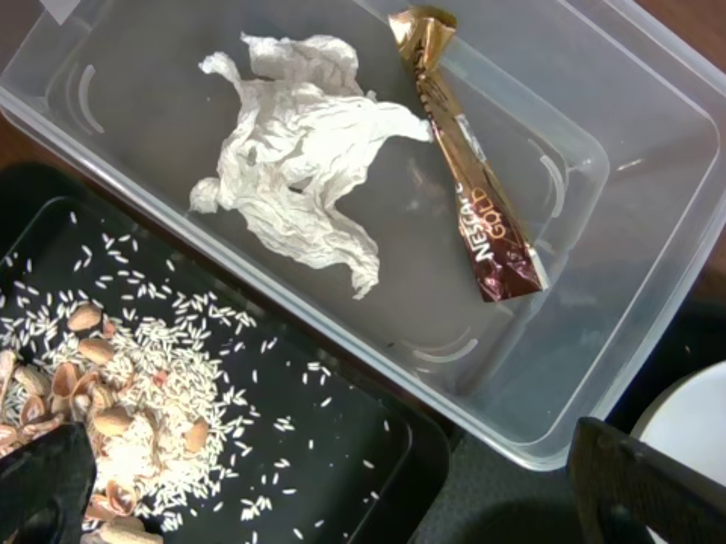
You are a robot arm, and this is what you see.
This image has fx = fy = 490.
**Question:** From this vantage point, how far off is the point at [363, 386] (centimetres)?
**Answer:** 28.5 centimetres

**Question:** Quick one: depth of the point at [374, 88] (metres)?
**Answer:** 0.296 metres

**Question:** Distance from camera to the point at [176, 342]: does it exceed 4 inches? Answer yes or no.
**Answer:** yes

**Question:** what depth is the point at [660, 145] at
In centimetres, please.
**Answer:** 26.1 centimetres

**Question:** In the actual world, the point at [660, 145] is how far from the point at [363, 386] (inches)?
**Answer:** 8.0 inches

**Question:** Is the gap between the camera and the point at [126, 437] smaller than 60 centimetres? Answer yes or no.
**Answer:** yes

